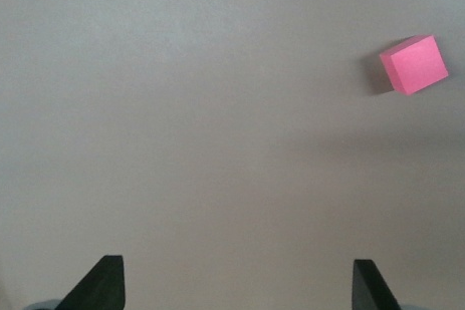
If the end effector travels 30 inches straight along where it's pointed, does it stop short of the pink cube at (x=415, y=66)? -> No.
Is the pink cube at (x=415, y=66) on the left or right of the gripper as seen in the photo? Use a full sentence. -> To center on the pink cube at (x=415, y=66), the arm must translate right.
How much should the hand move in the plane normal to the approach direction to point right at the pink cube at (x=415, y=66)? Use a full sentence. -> The alignment correction needed for the pink cube at (x=415, y=66) in the gripper's own frame is 8.2 inches right and 4.7 inches up.
